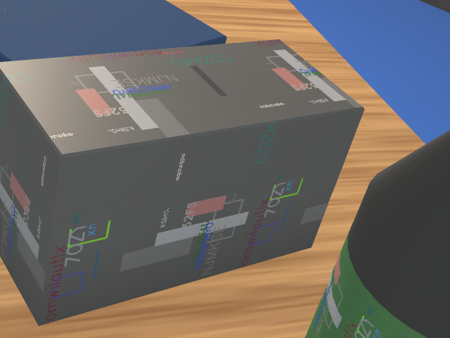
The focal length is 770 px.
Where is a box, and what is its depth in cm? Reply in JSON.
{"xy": [162, 167], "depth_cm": 26.8}
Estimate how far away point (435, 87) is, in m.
2.341
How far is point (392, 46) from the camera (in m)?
2.529
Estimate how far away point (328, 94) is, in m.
0.317
